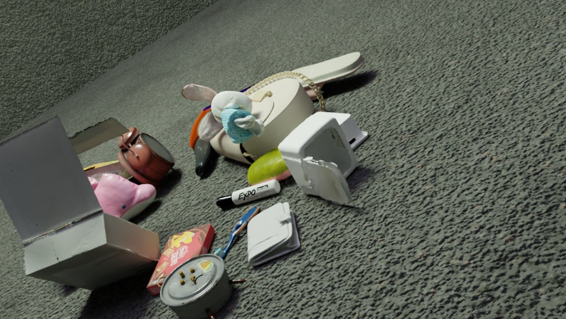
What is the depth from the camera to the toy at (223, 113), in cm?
112.8
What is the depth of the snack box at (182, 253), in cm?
98.9
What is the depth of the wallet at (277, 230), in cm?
91.3
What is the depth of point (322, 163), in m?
0.86
